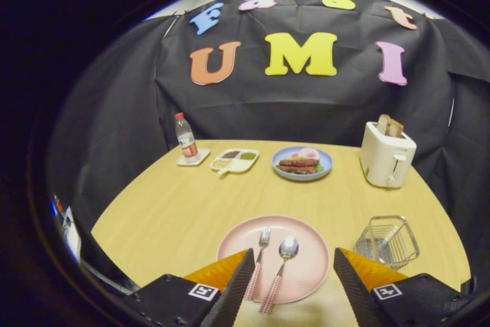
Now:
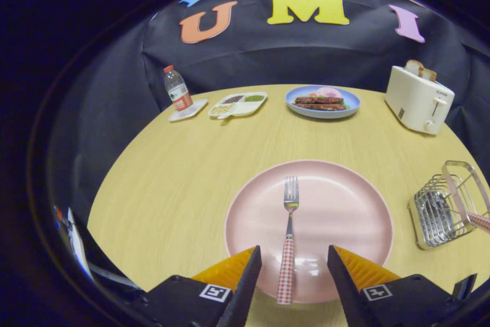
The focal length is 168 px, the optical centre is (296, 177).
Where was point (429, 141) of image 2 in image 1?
[392, 193]
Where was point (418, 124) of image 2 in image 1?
[380, 180]
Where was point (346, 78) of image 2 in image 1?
[329, 134]
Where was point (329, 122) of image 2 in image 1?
[303, 183]
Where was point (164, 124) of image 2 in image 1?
[171, 166]
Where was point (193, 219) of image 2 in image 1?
[195, 248]
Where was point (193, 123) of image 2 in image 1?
[197, 171]
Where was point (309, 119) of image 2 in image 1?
[287, 180]
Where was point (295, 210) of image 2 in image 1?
[265, 247]
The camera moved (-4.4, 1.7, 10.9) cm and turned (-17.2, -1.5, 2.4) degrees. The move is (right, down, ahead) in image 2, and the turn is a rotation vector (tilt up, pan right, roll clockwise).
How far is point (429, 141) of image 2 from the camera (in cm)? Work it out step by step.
Same point in image 1: (392, 193)
Lens distortion: too large to triangulate
Depth ≈ 32.3 cm
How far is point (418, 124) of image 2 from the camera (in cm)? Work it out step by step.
Same point in image 1: (380, 180)
Lens distortion: too large to triangulate
Depth ≈ 31.3 cm
